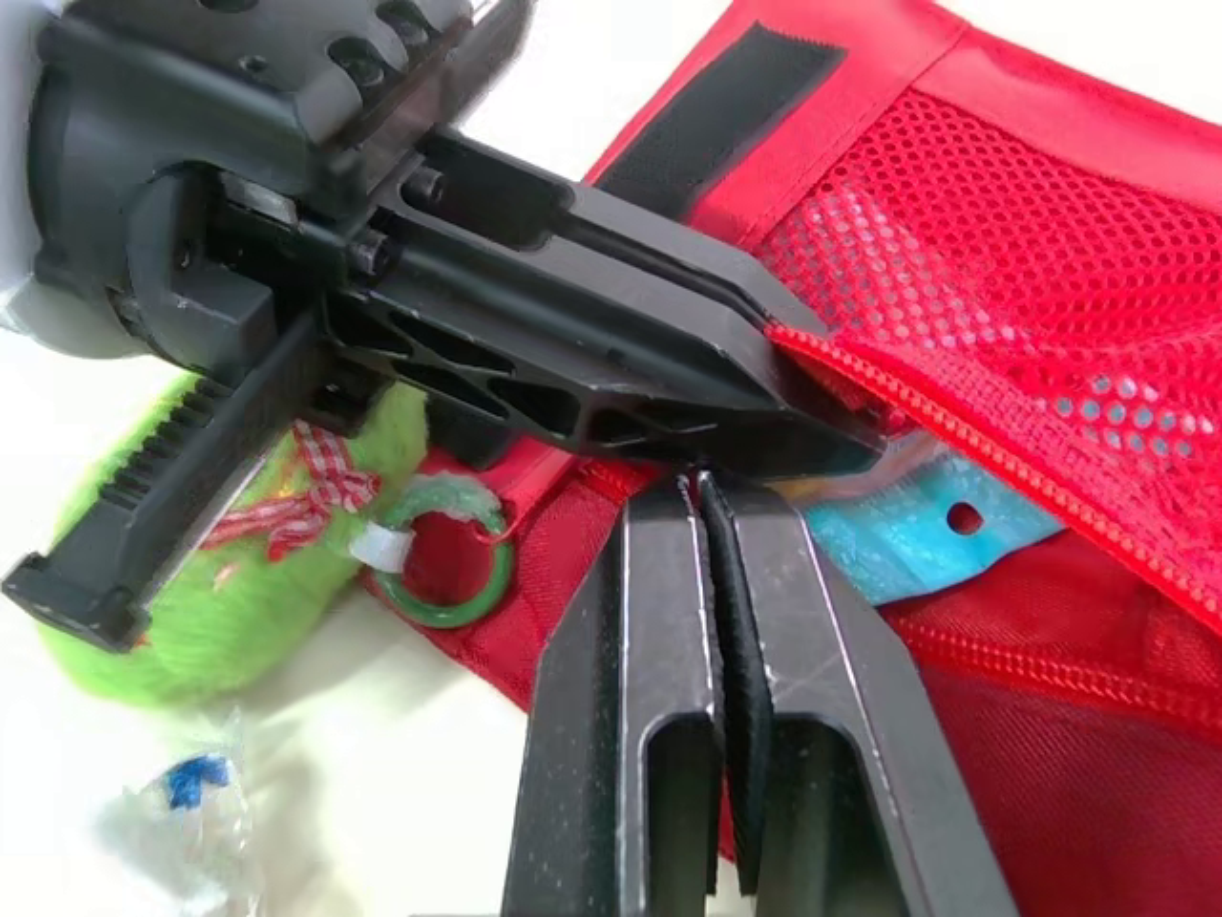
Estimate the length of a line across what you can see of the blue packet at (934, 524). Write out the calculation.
Physical size ~ 1.8 cm
Edges: (914, 474), (957, 582)
Size in pixels = sqrt((957 - 914)**2 + (582 - 474)**2) = 116 px
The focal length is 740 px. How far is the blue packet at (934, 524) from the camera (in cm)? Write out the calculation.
Depth = focal length * physical size / size in pixels = 740 * 1.8 / 116 = 11.5 cm
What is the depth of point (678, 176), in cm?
15.8
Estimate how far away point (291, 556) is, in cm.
13.0
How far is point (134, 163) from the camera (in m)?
0.08
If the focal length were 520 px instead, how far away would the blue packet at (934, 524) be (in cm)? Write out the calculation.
Depth = focal length * physical size / size in pixels = 520 * 1.8 / 116 = 8.1 cm
